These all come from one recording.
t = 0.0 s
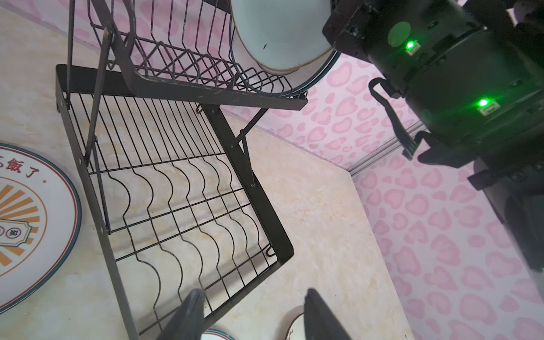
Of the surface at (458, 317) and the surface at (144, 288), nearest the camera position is the surface at (144, 288).
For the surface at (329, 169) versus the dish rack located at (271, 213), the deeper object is the surface at (329, 169).
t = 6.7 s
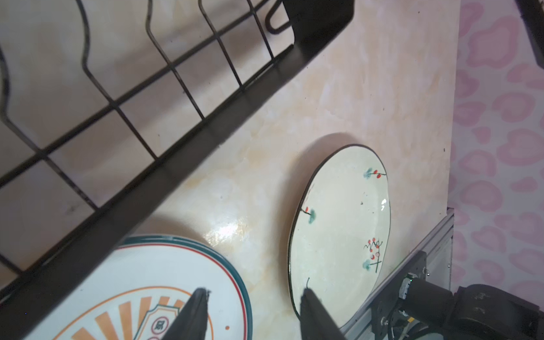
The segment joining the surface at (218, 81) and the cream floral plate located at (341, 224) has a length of 0.21 m.
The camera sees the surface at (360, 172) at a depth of 0.29 m.
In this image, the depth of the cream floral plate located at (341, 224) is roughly 0.28 m.
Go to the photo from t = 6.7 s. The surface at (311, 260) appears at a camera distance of 0.24 m.
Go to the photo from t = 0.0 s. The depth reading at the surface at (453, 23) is 0.15 m.
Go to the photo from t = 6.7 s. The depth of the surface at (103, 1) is 0.11 m.
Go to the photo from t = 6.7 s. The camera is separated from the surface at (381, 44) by 0.31 m.
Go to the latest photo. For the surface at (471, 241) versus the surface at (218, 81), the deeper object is the surface at (471, 241).
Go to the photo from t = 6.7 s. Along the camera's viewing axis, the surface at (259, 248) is 0.20 m out.
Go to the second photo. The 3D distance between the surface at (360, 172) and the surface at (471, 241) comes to 0.53 m.
